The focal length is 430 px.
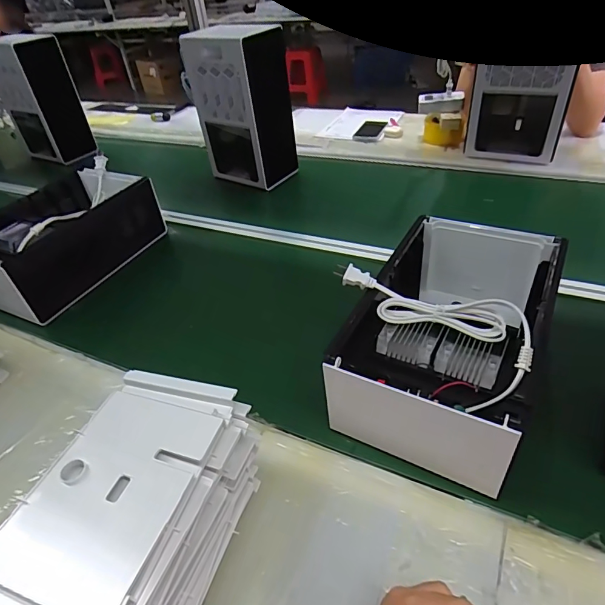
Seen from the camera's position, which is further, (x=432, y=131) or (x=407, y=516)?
(x=432, y=131)

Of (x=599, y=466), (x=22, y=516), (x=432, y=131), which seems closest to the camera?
(x=22, y=516)

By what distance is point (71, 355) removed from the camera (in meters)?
0.681

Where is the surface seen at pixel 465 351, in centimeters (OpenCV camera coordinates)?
(18.8, 5.7, 49.3)

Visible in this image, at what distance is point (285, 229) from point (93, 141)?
0.787 m

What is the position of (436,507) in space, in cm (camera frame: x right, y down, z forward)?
(14.1, 21.5, 44.7)

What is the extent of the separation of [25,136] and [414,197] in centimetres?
132.2

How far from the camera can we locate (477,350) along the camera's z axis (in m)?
0.491

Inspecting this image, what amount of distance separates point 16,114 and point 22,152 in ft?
1.573

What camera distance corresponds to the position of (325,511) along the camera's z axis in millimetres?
464

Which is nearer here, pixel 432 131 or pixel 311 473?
pixel 311 473

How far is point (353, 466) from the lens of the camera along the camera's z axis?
498 millimetres

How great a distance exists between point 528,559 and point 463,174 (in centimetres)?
83.9

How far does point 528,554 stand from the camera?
40.8 cm

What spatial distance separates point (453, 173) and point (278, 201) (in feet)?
1.485

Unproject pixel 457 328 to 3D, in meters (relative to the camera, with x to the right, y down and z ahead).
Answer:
(0.182, 0.030, 0.501)

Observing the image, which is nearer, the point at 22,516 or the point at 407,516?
the point at 22,516

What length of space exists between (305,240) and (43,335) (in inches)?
23.86

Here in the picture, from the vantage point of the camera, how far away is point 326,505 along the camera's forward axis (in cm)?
46.8

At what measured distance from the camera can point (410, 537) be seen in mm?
431

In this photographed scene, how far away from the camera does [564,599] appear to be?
1.246 feet

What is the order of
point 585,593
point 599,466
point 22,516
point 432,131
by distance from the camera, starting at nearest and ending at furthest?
1. point 22,516
2. point 585,593
3. point 599,466
4. point 432,131

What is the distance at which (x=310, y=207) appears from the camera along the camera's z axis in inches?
46.55
